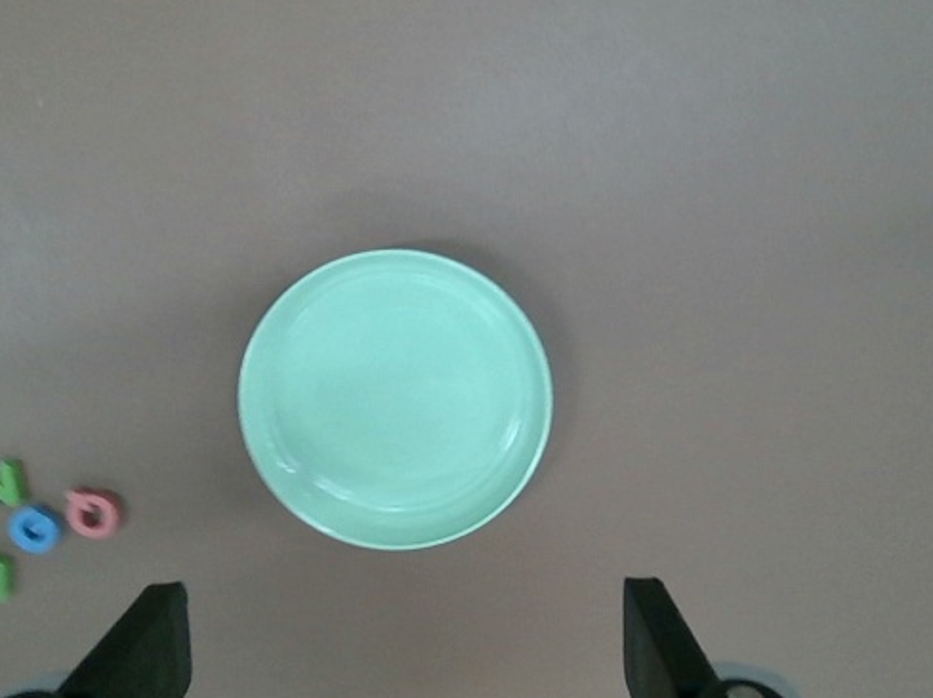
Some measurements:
Q1. whats the distance to the green plate at pixel <395, 395> from the gripper fingers
Roughly is fine.
A1. 0.33 m

